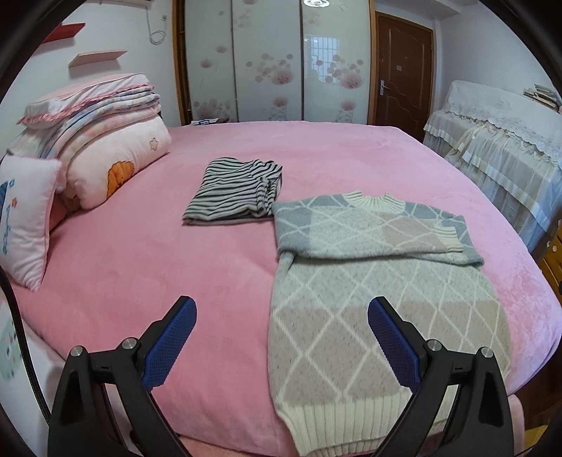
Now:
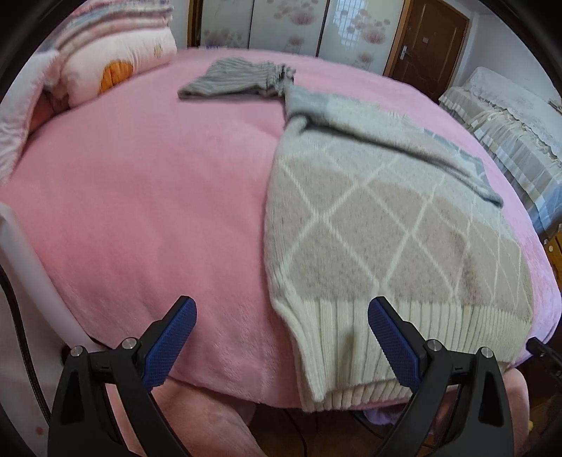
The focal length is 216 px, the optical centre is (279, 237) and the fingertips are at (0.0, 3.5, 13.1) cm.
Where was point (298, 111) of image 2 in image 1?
[285, 249]
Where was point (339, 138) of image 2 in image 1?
[321, 265]
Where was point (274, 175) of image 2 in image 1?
[270, 328]
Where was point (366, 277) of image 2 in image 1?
[332, 391]
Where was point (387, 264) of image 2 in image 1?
[348, 379]
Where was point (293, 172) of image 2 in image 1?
[283, 322]
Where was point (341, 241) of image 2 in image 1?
[317, 369]
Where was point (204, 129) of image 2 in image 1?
[212, 274]
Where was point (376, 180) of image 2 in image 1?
[349, 307]
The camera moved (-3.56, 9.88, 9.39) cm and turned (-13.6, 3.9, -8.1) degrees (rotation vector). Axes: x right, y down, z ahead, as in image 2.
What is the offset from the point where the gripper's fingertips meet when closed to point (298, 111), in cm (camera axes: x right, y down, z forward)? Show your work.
Match in image 1: (285, 249)
Lens distortion: too large to triangulate
Depth ≈ 24.7 cm
Right of the camera ≈ 2.4 cm
Down from the camera ≈ -16.5 cm
From the fingertips = (right, down, depth) - fingertips = (2.4, -16.5, 24.7) - (0.0, 3.5, 13.1) = (2.4, -20.0, 11.6) cm
If I closed now, would that point be between the fingertips? no
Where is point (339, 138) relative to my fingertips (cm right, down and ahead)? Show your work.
Match in image 1: (321, 265)
Lens distortion: too large to triangulate
Depth ≈ 24.7 cm
Right of the camera ≈ 7.7 cm
Down from the camera ≈ -12.6 cm
From the fingertips = (right, down, depth) - fingertips = (7.7, -12.6, 24.7) - (0.0, 3.5, 13.1) = (7.7, -16.1, 11.6) cm
If I closed now, would that point be between the fingertips? no
